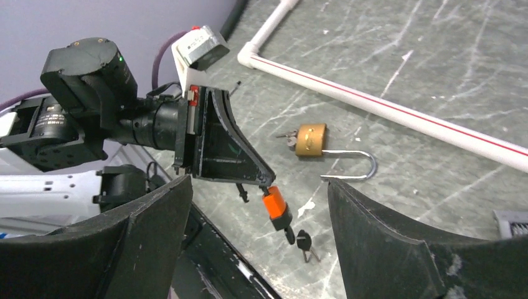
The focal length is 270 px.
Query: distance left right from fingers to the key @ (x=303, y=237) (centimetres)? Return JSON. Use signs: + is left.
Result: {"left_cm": -5.1}
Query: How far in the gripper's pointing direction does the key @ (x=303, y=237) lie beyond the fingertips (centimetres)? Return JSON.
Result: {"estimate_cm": 5.7}
